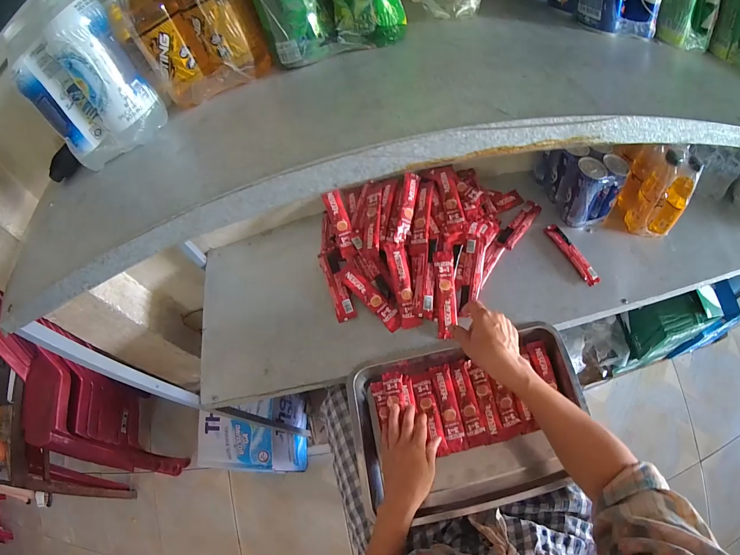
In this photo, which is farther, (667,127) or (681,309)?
(681,309)

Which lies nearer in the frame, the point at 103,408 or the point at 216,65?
the point at 216,65

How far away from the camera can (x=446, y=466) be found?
0.461 meters

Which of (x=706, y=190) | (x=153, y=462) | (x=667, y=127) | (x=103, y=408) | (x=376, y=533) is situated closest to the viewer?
(x=667, y=127)

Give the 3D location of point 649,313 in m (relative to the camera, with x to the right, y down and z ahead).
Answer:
(0.723, 0.065, 0.716)

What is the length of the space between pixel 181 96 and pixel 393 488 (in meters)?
0.519

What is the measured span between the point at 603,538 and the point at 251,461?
2.761 ft

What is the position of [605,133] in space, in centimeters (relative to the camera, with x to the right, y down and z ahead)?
(16.0, -10.7, 19.5)

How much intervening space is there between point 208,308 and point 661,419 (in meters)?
1.361

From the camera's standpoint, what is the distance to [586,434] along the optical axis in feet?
0.999

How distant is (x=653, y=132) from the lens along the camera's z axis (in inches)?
7.49

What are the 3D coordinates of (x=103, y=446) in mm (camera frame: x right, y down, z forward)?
(-771, 439, 718)

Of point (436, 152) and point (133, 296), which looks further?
point (133, 296)

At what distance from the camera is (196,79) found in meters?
0.283

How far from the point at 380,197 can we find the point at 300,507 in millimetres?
940

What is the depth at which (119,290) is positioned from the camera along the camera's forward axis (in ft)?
2.290

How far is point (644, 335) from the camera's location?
2.454 ft

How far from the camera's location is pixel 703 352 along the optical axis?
86.3cm

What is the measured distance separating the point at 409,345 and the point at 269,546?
895 mm

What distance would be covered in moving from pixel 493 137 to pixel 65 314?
0.918 meters

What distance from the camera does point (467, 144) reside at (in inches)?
7.98

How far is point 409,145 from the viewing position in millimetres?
202

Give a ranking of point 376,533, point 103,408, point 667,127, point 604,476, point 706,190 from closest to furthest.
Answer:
point 667,127 → point 604,476 → point 376,533 → point 706,190 → point 103,408
